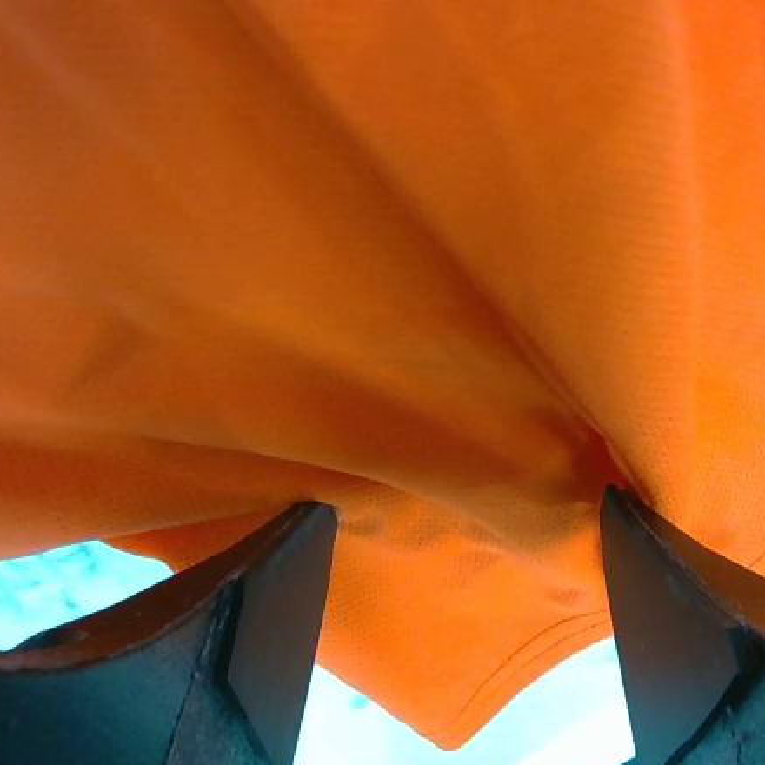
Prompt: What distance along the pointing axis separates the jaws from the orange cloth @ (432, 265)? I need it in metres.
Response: Around 0.014 metres to go.

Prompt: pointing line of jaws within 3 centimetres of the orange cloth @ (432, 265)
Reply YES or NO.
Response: NO

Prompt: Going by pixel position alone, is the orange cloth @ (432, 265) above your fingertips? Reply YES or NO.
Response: YES.

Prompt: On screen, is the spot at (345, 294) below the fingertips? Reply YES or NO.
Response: NO.

